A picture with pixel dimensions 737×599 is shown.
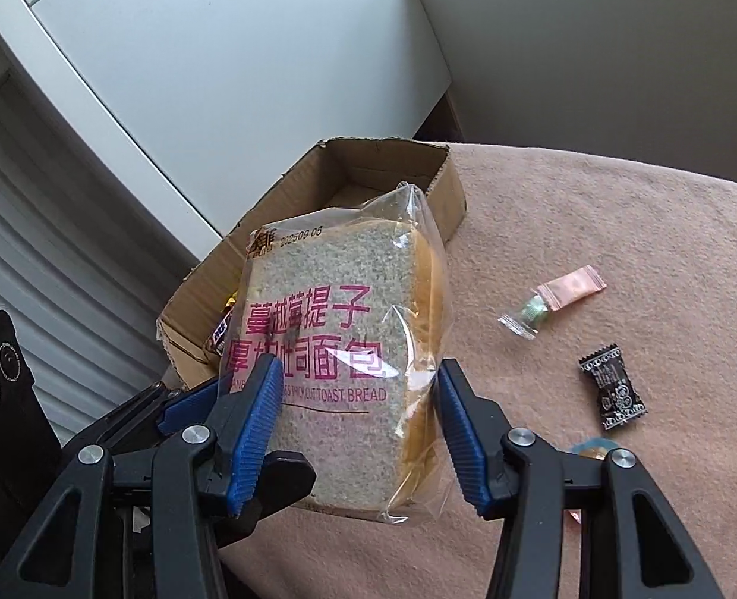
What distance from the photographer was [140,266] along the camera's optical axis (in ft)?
1.44

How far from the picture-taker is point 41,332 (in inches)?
13.22

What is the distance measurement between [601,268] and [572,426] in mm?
114

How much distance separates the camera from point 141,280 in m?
0.45

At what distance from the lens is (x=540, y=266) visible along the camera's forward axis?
0.808 ft

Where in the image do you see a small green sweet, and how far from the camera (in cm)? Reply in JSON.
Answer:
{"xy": [526, 315], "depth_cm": 23.0}

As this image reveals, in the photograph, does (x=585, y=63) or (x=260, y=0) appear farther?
(x=585, y=63)

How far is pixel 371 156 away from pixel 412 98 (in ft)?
1.25

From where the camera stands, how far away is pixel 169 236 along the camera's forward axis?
34.5cm

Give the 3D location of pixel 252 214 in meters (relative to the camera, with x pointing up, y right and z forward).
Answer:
(0.081, -0.112, 0.336)

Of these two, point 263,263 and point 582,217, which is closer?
point 263,263

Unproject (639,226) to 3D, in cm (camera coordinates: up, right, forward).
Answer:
(5.1, 21.0, 22.2)

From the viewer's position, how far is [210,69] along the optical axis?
32.0 cm

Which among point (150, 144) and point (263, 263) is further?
point (150, 144)

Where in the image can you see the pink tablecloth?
(695, 501)

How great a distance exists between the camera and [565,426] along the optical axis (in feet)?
0.59

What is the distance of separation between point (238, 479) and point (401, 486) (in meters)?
0.05

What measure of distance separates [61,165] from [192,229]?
0.21 m

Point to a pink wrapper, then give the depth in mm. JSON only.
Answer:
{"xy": [573, 285], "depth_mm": 220}

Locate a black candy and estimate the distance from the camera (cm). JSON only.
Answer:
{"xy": [611, 389], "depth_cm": 17.3}

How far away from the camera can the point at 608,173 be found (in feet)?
0.84
